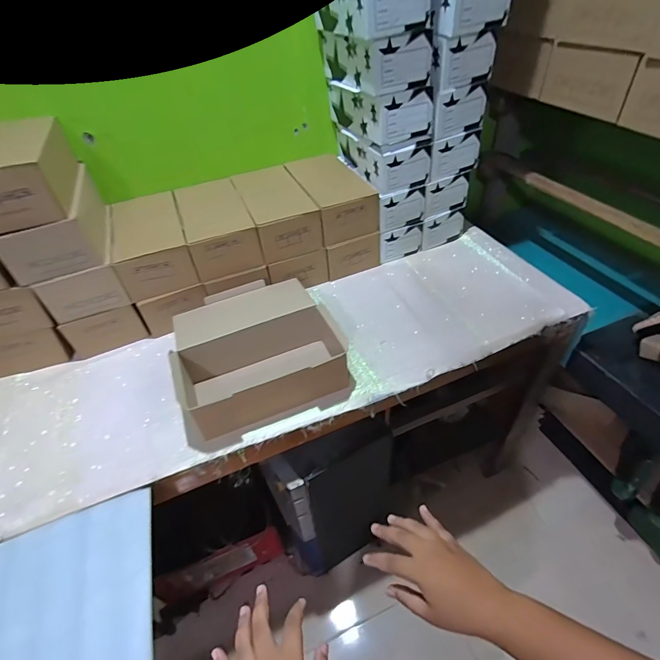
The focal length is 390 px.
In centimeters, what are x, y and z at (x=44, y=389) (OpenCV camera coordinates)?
(-56.6, 11.8, 77.4)

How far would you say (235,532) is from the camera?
1061mm

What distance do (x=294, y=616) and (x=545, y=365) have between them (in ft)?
2.866

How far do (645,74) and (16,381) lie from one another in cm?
130.4

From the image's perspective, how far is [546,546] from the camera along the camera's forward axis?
126.3 cm

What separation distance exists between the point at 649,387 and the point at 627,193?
0.583 metres

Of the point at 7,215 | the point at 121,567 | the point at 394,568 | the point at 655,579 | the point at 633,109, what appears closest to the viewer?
the point at 394,568

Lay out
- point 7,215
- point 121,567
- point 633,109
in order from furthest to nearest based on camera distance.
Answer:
1. point 633,109
2. point 7,215
3. point 121,567

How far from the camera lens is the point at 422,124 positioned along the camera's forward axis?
806 millimetres

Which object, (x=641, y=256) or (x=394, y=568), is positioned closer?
(x=394, y=568)

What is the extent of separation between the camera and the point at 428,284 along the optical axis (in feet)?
3.054

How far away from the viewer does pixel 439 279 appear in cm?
93.6

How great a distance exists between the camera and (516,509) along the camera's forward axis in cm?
133.1

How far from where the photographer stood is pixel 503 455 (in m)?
1.315

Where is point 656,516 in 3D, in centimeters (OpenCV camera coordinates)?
(83.1, 47.3, 99.2)

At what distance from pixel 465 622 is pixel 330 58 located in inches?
39.54

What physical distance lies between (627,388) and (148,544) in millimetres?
951

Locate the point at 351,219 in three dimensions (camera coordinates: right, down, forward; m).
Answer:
(0.049, -0.251, 0.885)

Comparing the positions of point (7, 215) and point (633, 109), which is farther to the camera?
point (633, 109)

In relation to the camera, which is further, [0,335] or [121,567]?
[0,335]

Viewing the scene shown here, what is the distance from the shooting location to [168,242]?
77.6 centimetres

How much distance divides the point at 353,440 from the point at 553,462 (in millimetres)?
957

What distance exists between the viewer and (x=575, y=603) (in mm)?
1193
